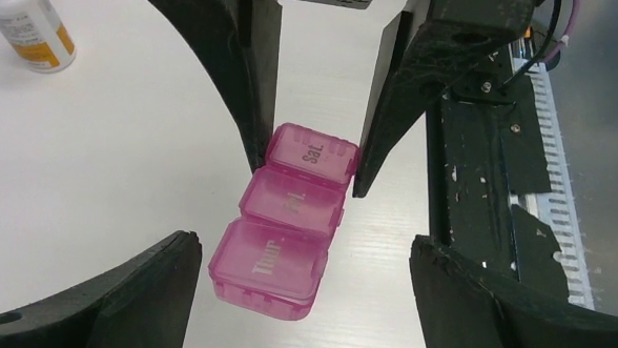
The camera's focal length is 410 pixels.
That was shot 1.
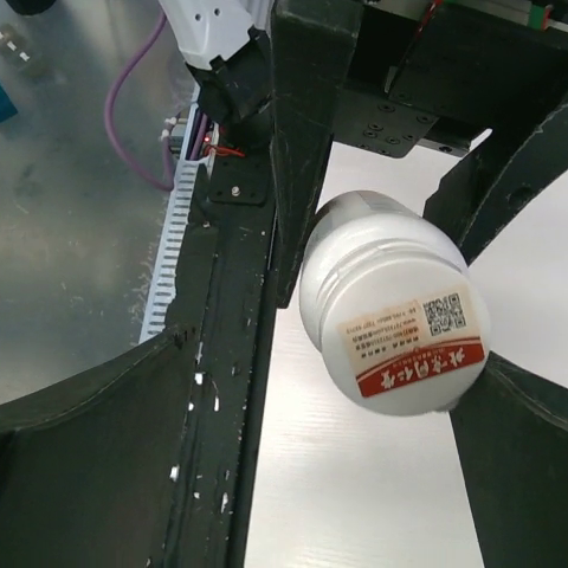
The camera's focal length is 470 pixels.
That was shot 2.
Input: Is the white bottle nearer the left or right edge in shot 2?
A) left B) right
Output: B)
